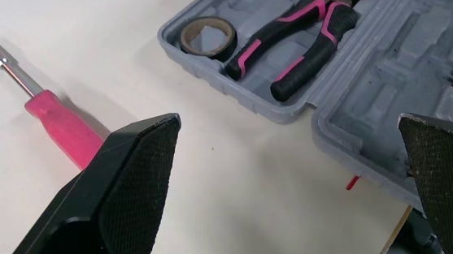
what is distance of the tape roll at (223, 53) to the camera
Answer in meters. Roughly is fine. 0.23 meters
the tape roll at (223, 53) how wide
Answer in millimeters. 42 millimeters
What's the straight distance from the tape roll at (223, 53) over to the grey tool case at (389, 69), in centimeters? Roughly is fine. 12 centimeters
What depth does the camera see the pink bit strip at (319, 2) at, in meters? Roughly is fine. 0.25 meters
